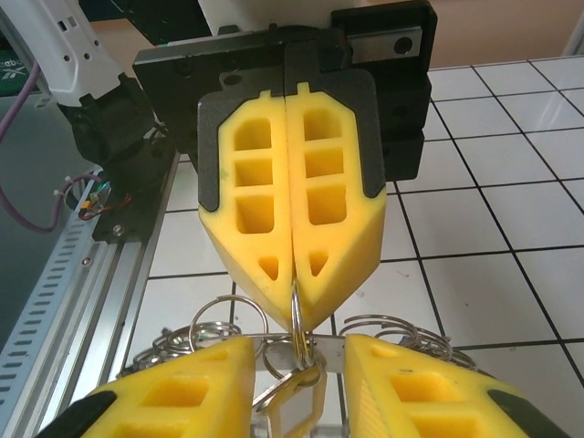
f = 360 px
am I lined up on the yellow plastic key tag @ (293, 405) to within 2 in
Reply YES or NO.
YES
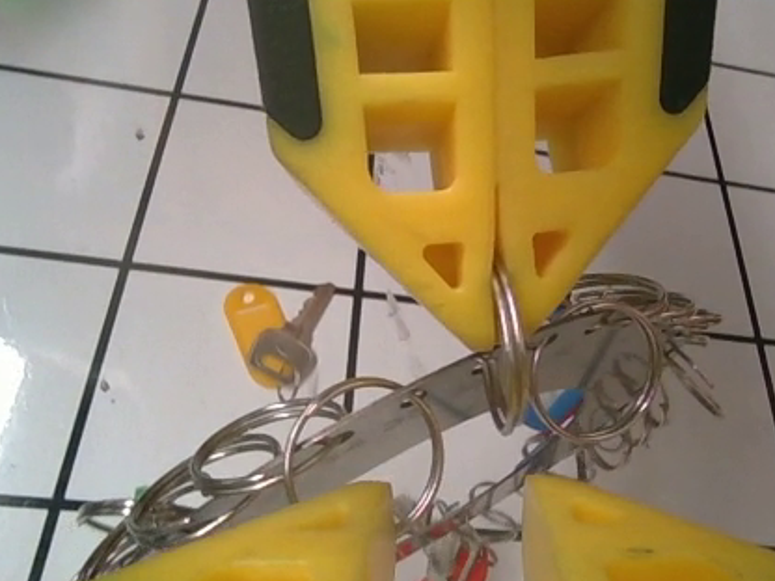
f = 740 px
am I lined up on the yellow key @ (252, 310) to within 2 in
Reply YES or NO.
NO
